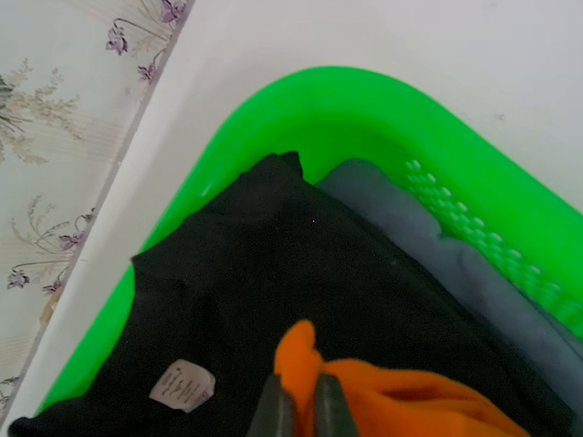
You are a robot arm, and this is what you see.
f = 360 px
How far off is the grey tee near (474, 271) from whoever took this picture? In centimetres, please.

Roughly 17 centimetres.

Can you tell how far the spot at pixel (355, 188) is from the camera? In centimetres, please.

Roughly 18 centimetres.

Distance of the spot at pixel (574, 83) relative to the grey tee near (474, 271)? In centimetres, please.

Roughly 11 centimetres.

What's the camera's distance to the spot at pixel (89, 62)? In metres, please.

Roughly 0.29 metres.

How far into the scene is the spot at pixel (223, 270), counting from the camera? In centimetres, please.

Roughly 16 centimetres.

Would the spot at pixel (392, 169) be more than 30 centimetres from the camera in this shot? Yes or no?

No.

